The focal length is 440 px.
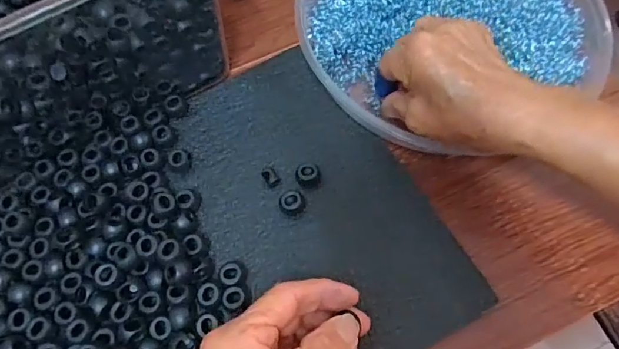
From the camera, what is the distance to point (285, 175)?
12.74 inches

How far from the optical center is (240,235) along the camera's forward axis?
30.9cm

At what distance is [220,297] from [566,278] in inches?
9.07

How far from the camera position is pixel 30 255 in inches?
11.85

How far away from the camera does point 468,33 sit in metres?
0.27

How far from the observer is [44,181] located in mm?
324

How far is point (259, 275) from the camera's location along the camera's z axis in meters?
0.29

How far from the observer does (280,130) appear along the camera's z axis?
34.1 centimetres

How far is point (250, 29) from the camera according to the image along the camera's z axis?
40.1 centimetres

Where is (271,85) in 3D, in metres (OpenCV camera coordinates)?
(-0.031, -0.073, 0.359)

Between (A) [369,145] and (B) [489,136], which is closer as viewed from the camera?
(B) [489,136]

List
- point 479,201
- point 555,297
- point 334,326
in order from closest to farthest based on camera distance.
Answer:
point 334,326
point 555,297
point 479,201

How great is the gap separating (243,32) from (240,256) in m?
0.21

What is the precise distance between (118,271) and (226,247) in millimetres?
70

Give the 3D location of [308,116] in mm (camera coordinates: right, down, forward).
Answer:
(-1, -45, 343)

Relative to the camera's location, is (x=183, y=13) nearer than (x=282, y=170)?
Yes

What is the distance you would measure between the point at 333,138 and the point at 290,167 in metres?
0.04

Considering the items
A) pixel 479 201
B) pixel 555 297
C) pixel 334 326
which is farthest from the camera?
pixel 479 201

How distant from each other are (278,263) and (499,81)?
0.589 ft

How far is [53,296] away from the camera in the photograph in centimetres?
28.8

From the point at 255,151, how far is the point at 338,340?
0.529ft

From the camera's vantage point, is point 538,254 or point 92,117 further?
point 92,117

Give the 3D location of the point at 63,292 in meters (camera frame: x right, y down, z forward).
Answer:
(-0.162, 0.077, 0.288)
